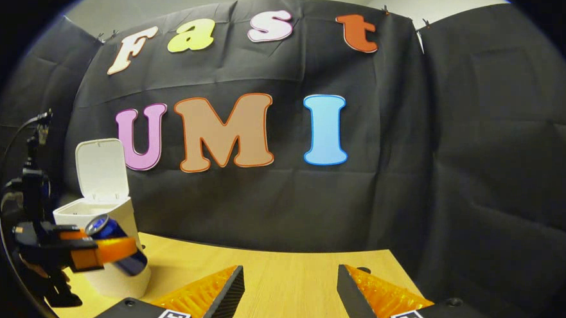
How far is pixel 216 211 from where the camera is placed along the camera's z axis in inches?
28.58

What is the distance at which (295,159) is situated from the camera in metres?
0.718

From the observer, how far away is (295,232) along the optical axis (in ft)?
2.340

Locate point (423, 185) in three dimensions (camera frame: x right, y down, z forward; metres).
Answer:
(0.552, 0.096, 0.700)

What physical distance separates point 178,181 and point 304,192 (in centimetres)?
47.0

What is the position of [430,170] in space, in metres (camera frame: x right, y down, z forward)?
(0.587, 0.025, 0.702)

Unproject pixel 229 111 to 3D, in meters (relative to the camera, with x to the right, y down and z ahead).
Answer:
(-0.187, -0.198, 0.725)

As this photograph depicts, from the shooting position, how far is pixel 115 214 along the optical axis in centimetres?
34.0

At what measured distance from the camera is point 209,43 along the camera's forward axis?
0.756 meters

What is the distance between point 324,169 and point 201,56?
72.3cm

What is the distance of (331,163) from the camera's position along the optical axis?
714 millimetres

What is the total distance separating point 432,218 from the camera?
2.200 ft

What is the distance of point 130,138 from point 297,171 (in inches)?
28.28

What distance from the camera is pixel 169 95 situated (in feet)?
2.407

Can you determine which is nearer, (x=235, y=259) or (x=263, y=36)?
(x=235, y=259)

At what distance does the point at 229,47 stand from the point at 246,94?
0.931 ft

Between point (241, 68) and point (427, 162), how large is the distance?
825mm

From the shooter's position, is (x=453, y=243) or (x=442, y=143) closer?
(x=453, y=243)

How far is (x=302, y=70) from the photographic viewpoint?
72.8cm

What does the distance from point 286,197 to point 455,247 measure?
2.288 ft

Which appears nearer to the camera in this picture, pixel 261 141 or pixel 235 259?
pixel 235 259
